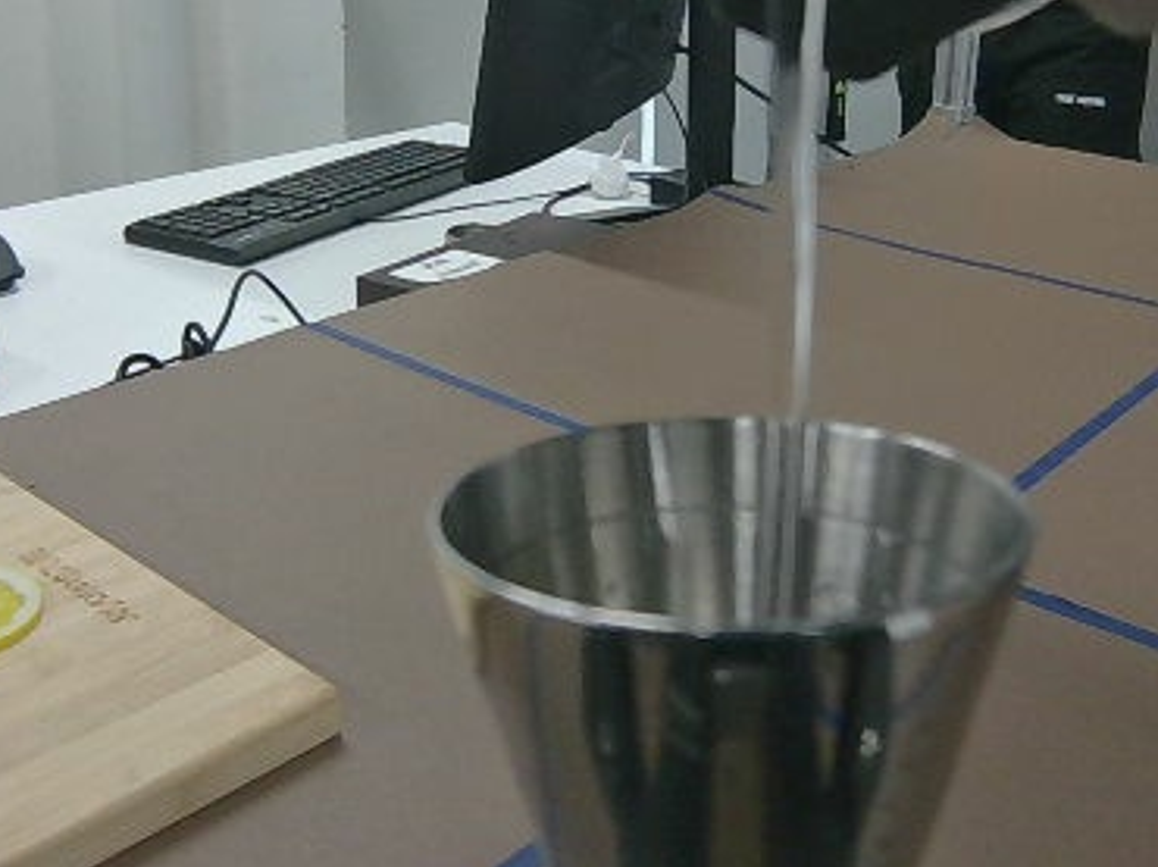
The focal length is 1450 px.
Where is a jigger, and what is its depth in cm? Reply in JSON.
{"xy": [683, 543], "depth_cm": 22.5}
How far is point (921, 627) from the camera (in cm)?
17.0
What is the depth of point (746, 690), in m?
0.165
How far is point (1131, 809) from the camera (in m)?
0.454
